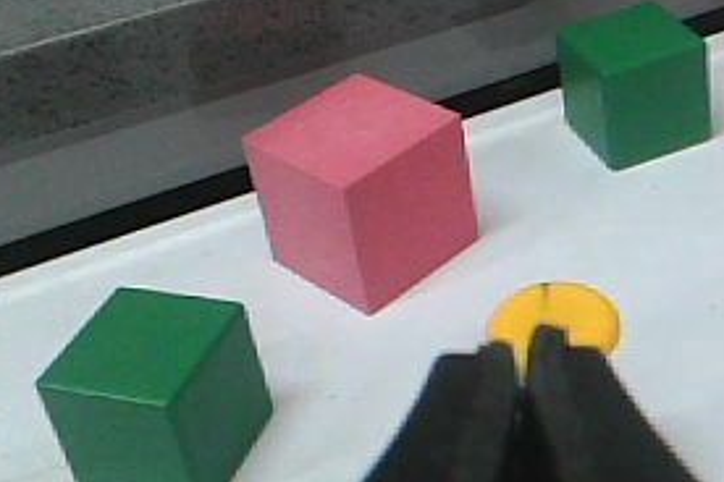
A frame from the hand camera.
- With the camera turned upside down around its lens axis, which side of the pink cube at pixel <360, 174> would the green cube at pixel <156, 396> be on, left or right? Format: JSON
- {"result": "right"}
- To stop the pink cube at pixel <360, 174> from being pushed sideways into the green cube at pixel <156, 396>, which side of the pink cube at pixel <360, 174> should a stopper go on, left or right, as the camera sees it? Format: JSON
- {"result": "left"}
